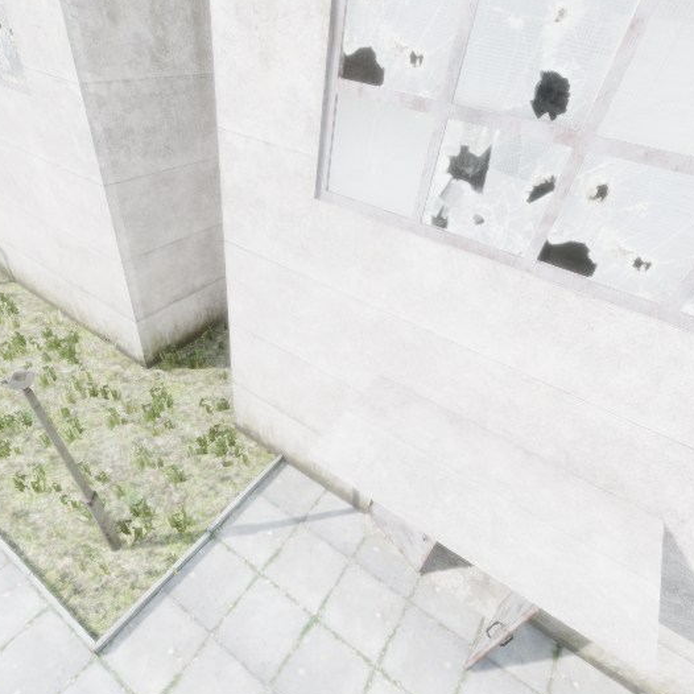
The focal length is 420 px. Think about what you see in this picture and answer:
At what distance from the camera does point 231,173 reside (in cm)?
505

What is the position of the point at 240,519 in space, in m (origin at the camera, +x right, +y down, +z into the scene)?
(-1.76, 2.84, 6.71)

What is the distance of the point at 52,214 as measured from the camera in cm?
790

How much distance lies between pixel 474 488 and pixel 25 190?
9.56 metres

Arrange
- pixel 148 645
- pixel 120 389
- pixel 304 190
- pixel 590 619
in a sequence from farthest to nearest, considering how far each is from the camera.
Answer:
pixel 120 389 > pixel 148 645 > pixel 304 190 > pixel 590 619

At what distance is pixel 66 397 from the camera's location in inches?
311

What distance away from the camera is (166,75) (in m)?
6.76

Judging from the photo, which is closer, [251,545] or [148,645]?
[148,645]

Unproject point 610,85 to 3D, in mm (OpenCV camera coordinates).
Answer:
(1749, -1744, 3030)

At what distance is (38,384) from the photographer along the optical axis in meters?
8.25

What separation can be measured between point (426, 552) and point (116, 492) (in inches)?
196

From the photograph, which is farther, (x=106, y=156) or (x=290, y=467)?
(x=290, y=467)

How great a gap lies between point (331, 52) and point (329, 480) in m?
5.97

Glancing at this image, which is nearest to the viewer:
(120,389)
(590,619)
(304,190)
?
(590,619)

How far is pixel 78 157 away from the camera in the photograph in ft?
21.5

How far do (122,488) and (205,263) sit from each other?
492 centimetres

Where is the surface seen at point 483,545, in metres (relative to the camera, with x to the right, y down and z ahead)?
(1.20, 1.78, 3.77)

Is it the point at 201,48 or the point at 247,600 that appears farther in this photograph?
the point at 201,48

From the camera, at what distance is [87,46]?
5.63 m

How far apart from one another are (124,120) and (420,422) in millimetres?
6297

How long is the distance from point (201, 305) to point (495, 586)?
26.1 ft

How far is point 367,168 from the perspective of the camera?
787cm

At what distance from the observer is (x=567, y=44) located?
15.7 meters
